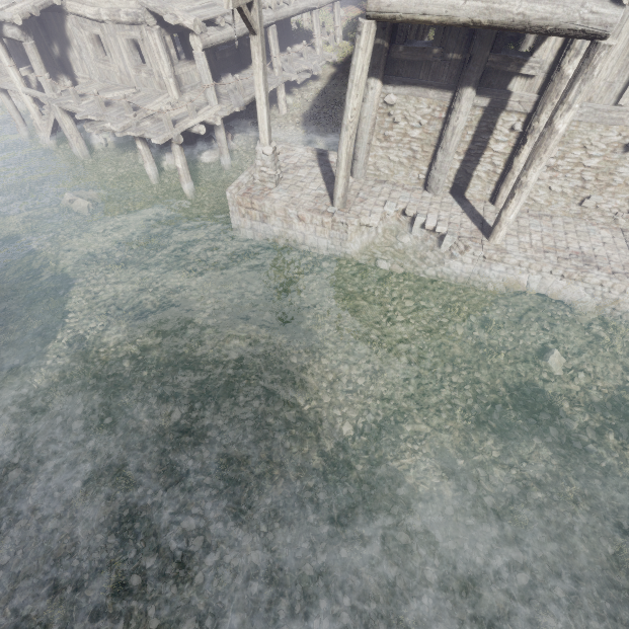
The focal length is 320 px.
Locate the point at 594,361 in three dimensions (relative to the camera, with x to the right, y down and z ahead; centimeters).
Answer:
(701, 117, 814)

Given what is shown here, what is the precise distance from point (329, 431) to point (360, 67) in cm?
826

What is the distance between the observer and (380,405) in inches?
296

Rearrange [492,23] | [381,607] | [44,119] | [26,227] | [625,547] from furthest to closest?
[44,119] > [26,227] > [492,23] > [625,547] > [381,607]

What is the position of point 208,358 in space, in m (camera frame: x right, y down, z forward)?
(-2.76, 1.13, 8.42)

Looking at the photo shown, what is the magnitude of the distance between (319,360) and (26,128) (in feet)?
67.7

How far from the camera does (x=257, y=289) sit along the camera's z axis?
9937mm

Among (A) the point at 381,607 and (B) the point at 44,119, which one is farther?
(B) the point at 44,119

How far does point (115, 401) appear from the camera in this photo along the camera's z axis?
7635 millimetres

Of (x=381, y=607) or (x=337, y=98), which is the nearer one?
(x=381, y=607)

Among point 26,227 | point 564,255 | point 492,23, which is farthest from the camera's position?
point 26,227

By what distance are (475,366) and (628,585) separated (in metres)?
4.37

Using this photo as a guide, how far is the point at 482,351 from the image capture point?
27.5 ft

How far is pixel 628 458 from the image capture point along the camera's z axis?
6.72 meters

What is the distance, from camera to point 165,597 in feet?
17.5

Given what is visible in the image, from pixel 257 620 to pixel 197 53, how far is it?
15.9 meters

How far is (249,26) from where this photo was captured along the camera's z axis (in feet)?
25.2

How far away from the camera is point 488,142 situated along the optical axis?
9444 millimetres

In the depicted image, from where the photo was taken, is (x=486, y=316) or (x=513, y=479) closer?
(x=513, y=479)

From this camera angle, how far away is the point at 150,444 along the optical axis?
6.99m

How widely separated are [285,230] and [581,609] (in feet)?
35.4

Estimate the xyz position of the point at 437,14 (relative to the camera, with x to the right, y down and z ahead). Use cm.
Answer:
(240, -586, 629)

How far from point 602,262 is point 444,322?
459 centimetres
